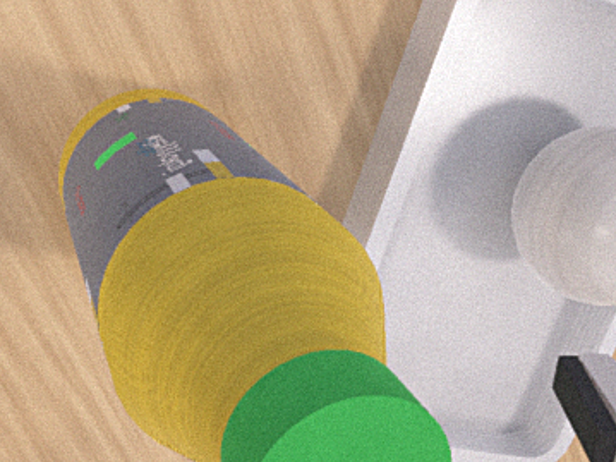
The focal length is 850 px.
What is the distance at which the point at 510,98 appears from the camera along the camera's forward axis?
0.914 ft

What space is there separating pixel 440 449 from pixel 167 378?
4.4 cm

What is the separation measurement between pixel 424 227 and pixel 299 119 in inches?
2.31

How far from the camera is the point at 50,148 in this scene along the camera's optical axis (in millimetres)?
236

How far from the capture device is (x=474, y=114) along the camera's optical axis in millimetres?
276

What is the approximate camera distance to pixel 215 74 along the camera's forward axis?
9.65 inches

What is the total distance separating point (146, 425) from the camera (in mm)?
146

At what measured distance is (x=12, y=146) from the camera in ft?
0.760

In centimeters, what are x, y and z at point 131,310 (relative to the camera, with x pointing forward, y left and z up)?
(14.1, 3.0, -1.3)

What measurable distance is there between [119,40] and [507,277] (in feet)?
0.516

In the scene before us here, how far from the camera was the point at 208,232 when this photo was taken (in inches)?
5.54

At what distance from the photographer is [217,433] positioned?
0.125 metres

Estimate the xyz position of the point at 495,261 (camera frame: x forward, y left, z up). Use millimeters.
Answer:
(299, -65, -11)

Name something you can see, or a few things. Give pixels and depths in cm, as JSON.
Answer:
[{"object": "ball", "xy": [609, 215], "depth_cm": 24.4}, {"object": "bottle", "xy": [247, 328], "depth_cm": 12.7}, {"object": "tray", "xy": [488, 126], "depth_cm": 27.9}]

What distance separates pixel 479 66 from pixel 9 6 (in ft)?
0.466
